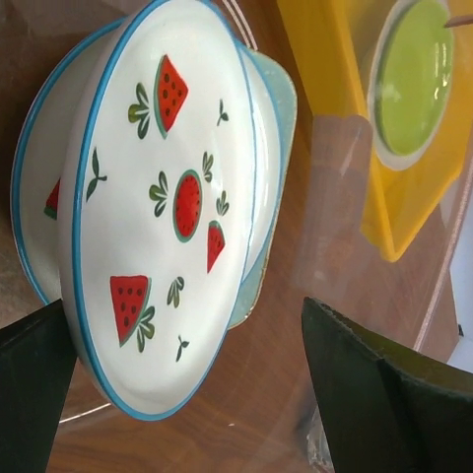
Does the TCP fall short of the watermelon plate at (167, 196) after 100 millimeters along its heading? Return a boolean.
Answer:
False
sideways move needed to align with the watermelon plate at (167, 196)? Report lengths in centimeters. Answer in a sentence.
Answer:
Taken left-right from the claw, the watermelon plate at (167, 196) is located 1.3 centimeters left.
